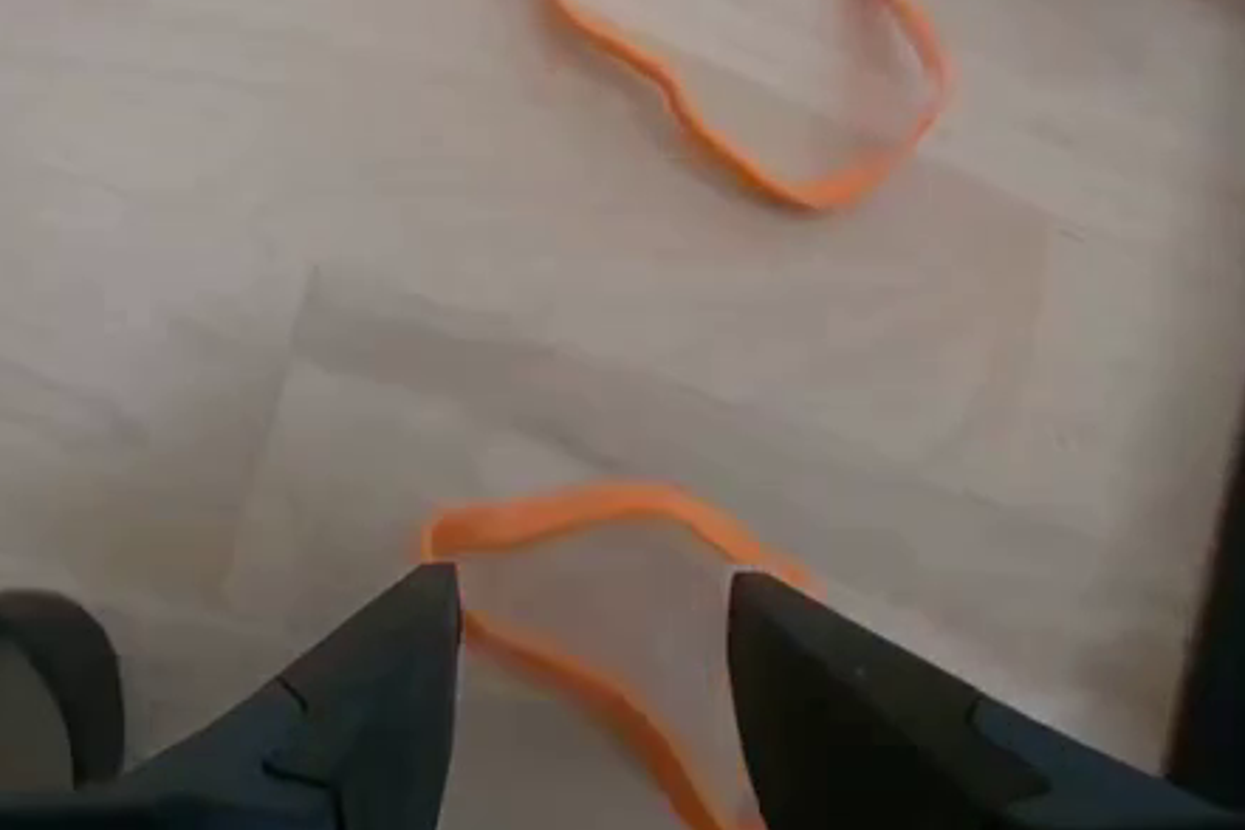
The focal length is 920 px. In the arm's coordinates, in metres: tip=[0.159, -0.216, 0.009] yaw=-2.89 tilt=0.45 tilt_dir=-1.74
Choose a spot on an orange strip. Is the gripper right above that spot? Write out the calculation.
Orange strip: pixel (839, 187)
Going straight down, the gripper lands at: (568, 584)
Error right in the picture ≈ 0.042 m
Error up in the picture ≈ 0.058 m
Picture right, in the arm's axes = (cos(yaw), sin(yaw)) = (cos(-2.89), sin(-2.89)) = (-0.969, -0.249)
Picture up, in the arm's axes = (-sin(yaw), cos(yaw)) = (0.249, -0.969)
Move = error right × picture right + error up × picture up = 0.042 × (-0.969, -0.249) + 0.058 × (0.249, -0.969) = (-0.026, -0.067) m
Goal = tip + move = (0.159, -0.216) + (-0.026, -0.067) = (0.133, -0.283) m
Length of the move = √((-0.026)² + (-0.067)²) = 0.072 m
Lined up (within 0.02 m)? 0.072 ≥ 0.02, so no
